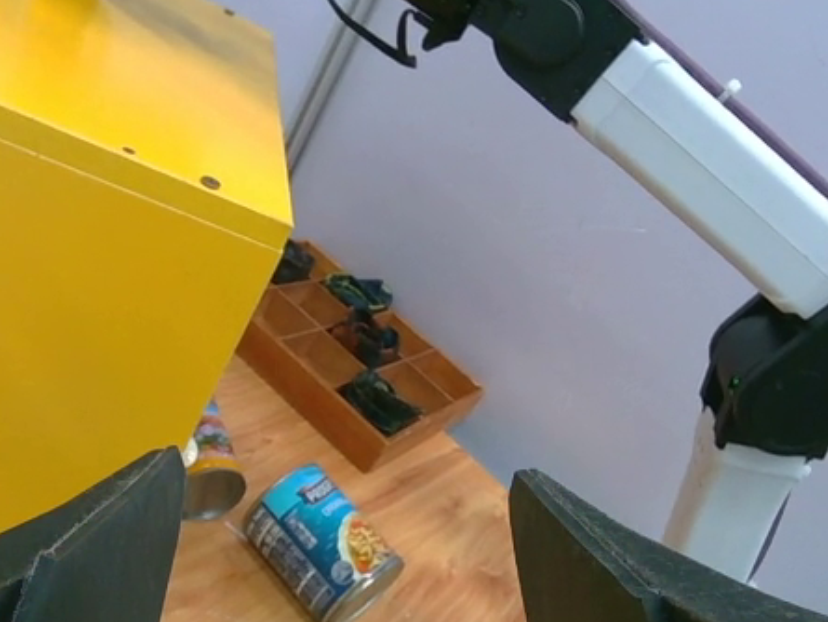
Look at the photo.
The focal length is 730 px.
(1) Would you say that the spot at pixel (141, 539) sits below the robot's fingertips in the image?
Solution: yes
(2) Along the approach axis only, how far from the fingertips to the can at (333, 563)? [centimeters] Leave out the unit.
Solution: 17
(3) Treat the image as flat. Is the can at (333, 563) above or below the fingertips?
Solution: below
